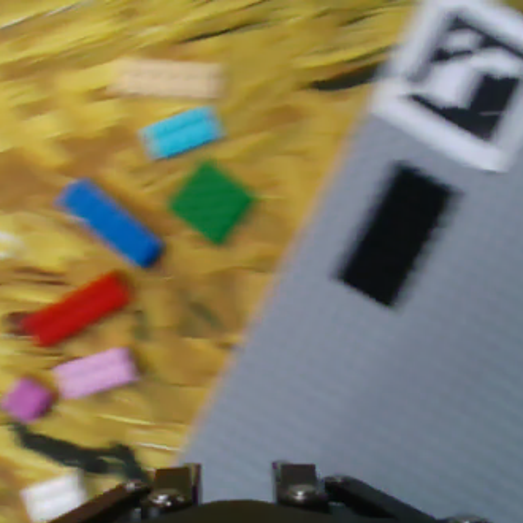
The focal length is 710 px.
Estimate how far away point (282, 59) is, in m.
0.337
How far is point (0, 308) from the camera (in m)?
0.339
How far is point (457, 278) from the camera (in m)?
0.340
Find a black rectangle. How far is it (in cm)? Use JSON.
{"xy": [398, 227], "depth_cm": 33.9}
